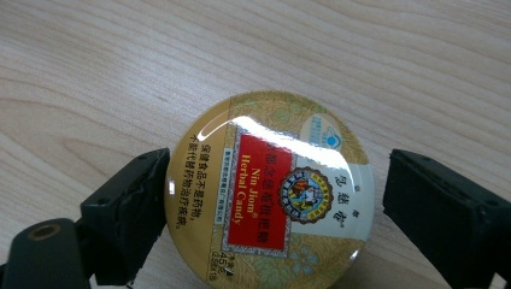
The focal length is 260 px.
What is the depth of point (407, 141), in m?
0.119
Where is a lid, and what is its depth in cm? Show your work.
Position in the image: (270, 195)
Edge pixels: (168, 189), (374, 189)
Apparent size = 374 - 168 = 206 px
Actual size ≈ 6.3 cm
Distance = focal length · actual size / apparent size = 260 · 6.3 / 206 = 8.0 cm
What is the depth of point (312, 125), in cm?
8.7
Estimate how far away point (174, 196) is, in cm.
7.5
